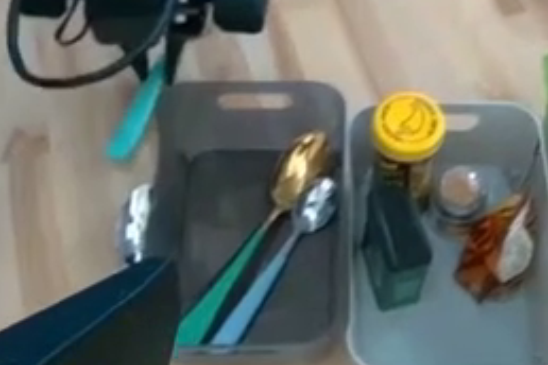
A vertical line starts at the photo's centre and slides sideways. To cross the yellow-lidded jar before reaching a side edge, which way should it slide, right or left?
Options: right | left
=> right
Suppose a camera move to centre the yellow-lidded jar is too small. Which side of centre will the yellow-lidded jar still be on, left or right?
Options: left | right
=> right
